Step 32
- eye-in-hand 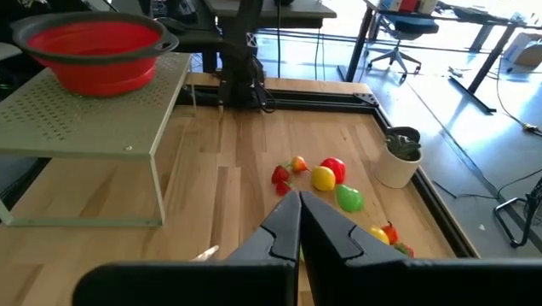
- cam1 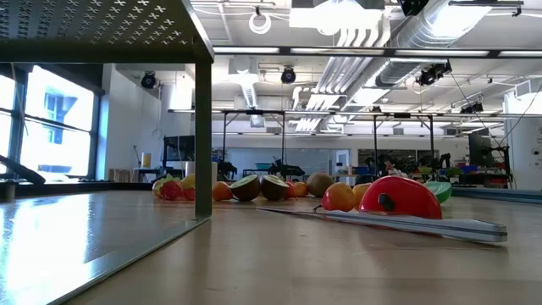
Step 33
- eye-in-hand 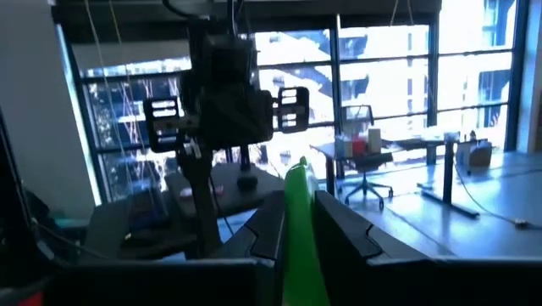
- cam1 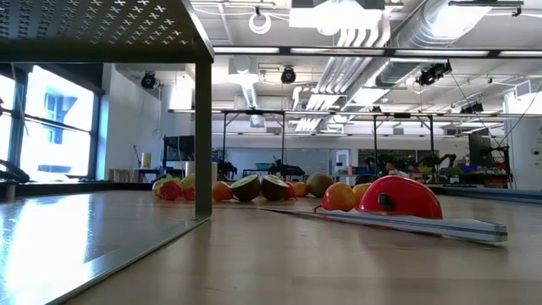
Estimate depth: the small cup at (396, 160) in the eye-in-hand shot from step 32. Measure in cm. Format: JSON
{"value_cm": 51.9}
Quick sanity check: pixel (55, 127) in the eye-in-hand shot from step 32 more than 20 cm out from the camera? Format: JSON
{"value": true}
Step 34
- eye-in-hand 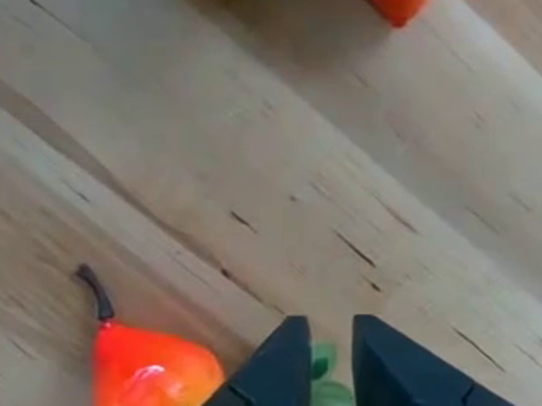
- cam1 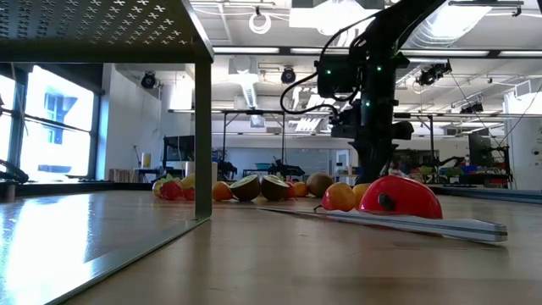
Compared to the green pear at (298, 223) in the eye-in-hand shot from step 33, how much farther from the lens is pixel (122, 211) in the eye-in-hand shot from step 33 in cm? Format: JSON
{"value_cm": 106.9}
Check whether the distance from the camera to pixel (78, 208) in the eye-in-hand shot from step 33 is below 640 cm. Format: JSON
{"value": true}
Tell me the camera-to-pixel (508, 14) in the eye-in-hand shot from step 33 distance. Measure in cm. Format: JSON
{"value_cm": 403.1}
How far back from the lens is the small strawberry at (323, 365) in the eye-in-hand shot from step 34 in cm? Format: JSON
{"value_cm": 14.1}
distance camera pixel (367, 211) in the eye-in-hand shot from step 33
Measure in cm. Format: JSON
{"value_cm": 305.2}
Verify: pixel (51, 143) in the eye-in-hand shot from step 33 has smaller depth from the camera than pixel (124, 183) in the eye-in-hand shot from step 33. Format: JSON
{"value": true}
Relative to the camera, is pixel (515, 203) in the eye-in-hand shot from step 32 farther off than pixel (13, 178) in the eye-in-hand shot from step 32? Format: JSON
{"value": true}
